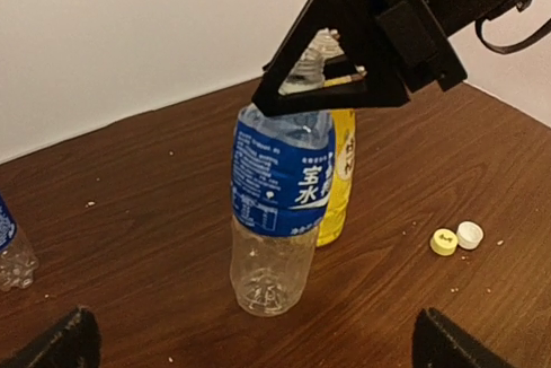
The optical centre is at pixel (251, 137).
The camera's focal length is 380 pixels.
With axes x right, y up, z backward, give the vector in millimetres that goes from the camera to the yellow bottle.
(84, -31, -340)
